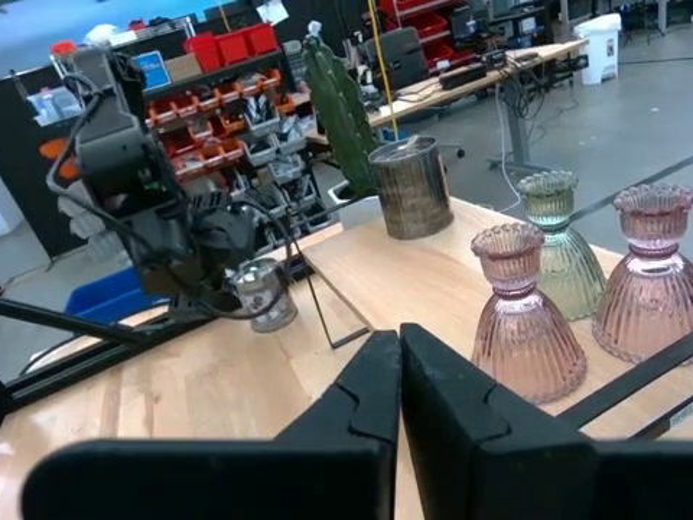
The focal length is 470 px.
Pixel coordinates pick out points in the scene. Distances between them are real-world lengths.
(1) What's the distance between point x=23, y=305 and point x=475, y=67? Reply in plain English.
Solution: They're about 2.55 metres apart.
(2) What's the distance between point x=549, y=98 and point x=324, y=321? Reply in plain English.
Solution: They're about 4.70 metres apart.
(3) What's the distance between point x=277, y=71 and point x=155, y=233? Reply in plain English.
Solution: They're about 2.07 metres apart.
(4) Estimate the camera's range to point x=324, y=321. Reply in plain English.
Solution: 0.68 metres.
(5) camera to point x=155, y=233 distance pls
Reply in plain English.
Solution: Somewhere near 0.47 metres.
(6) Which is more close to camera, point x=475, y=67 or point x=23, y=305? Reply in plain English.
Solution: It's point x=23, y=305.
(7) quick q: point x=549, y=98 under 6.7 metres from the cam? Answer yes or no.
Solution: Yes
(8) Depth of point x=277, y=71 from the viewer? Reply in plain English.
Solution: The depth is 2.32 metres.
